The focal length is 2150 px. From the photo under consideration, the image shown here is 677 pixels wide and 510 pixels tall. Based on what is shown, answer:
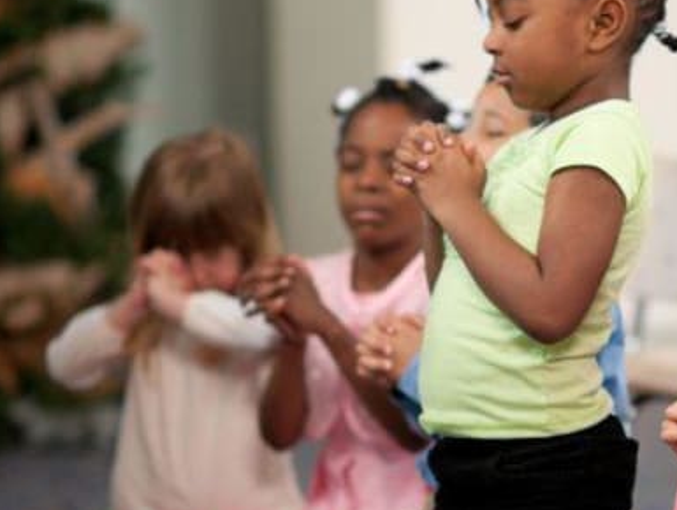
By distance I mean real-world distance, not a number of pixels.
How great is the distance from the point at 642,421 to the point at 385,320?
2.04ft

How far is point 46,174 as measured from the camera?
4533 mm

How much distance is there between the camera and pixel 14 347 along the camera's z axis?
14.7ft

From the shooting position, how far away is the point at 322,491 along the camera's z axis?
9.74ft

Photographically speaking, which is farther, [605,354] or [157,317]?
[157,317]

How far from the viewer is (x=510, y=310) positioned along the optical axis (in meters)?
2.23

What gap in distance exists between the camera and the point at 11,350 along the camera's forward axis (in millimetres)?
4490

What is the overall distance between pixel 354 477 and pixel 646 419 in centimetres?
48

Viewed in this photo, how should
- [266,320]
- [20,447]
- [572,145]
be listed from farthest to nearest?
[20,447]
[266,320]
[572,145]

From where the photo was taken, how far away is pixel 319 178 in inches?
195

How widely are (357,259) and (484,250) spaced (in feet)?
2.51

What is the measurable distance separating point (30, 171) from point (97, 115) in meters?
0.25

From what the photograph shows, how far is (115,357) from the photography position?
3.13 m

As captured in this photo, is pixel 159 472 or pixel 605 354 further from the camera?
pixel 159 472

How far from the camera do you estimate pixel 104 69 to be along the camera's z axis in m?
4.72

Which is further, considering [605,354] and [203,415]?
[203,415]

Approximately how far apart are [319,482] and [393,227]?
1.25 feet

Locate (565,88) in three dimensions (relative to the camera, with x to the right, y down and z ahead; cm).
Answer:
(24, -18, 228)

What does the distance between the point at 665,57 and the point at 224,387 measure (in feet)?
7.26

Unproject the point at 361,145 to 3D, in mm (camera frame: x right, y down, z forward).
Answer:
(31, -147, 2876)

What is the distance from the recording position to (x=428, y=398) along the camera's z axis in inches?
93.1

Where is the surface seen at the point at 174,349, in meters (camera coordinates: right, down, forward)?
(-0.23, 0.13, 3.09)

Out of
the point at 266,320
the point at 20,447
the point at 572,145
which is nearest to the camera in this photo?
the point at 572,145
